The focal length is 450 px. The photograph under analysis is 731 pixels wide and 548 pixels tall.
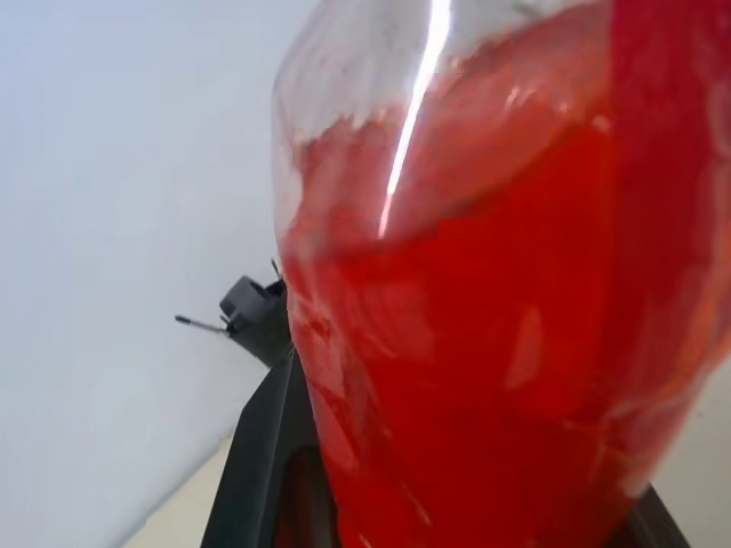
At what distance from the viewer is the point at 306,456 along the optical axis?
0.218ft

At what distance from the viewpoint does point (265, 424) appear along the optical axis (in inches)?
2.58

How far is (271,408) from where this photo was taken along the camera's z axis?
67 mm

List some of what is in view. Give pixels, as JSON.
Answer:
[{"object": "drink", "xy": [479, 343]}]

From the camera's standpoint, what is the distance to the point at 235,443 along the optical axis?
6.7cm
